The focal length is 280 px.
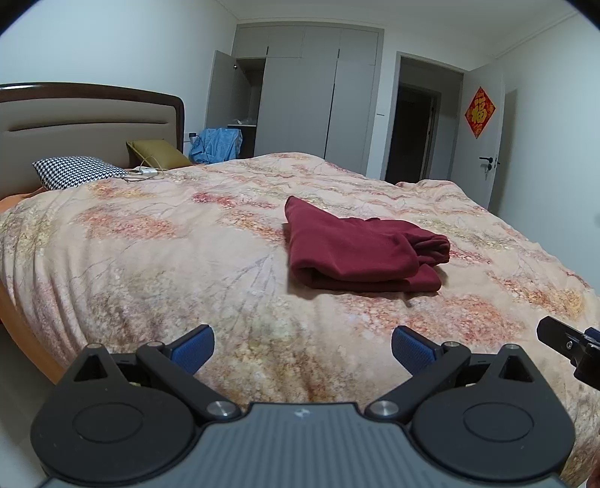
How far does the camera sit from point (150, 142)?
5.083 ft

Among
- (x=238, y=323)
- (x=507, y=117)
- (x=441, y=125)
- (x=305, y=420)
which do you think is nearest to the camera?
(x=305, y=420)

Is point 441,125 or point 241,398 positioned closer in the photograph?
point 241,398

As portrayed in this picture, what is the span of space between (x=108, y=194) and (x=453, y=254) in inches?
34.37

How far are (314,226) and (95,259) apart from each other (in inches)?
13.11

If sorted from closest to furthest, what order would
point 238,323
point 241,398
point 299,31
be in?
point 241,398, point 238,323, point 299,31

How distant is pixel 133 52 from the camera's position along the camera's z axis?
1.361 metres

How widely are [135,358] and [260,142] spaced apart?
3.266 meters

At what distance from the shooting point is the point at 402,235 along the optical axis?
0.411 meters

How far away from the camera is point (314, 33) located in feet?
7.894

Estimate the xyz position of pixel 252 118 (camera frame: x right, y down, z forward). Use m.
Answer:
(-0.676, -1.886, 3.345)

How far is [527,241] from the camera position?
28.16 inches

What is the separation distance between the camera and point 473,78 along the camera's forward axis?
206.9 cm

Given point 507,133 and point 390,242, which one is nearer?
point 390,242

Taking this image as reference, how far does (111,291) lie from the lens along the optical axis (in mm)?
295

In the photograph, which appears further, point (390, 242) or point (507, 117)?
point (507, 117)

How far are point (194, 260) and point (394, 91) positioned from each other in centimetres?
307.5

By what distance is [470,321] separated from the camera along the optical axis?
0.979ft

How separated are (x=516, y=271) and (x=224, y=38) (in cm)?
349.2

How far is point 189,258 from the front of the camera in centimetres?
35.6

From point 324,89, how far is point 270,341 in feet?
10.166

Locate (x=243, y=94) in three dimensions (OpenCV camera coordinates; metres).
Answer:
(-0.794, -2.195, 3.187)

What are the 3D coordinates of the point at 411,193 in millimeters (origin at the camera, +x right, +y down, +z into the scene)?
(560, -344, 1344)
